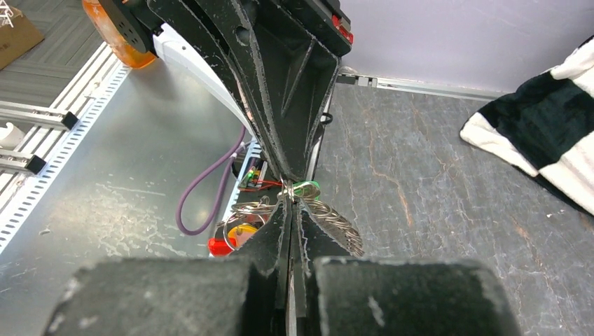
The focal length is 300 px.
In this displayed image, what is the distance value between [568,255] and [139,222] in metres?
0.66

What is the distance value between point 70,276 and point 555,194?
0.77 metres

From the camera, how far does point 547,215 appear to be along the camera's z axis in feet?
1.54

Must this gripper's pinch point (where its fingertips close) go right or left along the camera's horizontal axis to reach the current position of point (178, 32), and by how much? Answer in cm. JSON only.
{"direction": "left", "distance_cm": 6.1}

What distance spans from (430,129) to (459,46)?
0.19 metres

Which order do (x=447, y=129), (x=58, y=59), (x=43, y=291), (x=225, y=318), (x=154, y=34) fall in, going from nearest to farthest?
(x=225, y=318) < (x=154, y=34) < (x=43, y=291) < (x=447, y=129) < (x=58, y=59)

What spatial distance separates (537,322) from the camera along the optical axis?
399mm

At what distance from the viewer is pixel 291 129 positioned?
0.17 metres

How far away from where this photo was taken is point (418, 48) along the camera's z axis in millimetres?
619

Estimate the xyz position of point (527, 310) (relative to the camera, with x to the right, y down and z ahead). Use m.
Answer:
(0.314, 0.192, 0.406)

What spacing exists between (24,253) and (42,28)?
244.9 centimetres

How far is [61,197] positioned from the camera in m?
0.53

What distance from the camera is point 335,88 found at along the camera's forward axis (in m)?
0.64

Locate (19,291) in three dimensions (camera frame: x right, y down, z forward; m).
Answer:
(-0.416, 0.185, 0.454)

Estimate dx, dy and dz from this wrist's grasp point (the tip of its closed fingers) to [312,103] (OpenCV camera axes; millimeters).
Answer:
(12, -56, 33)

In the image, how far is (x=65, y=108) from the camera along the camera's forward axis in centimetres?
63.7

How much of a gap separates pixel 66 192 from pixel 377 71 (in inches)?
26.38

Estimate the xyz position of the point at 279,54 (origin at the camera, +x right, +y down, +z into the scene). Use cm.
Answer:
(-0.9, -6.5, 17.1)

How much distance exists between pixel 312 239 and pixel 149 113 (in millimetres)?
625

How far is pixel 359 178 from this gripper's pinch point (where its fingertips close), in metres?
0.39

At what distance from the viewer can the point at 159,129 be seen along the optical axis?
1.961 feet

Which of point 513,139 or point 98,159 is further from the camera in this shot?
point 98,159

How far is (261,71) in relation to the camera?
0.498 ft

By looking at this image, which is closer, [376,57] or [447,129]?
[447,129]

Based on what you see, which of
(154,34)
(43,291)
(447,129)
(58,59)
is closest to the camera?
(154,34)

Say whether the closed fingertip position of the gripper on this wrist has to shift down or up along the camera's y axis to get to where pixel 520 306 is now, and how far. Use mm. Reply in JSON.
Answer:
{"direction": "down", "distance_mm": 171}
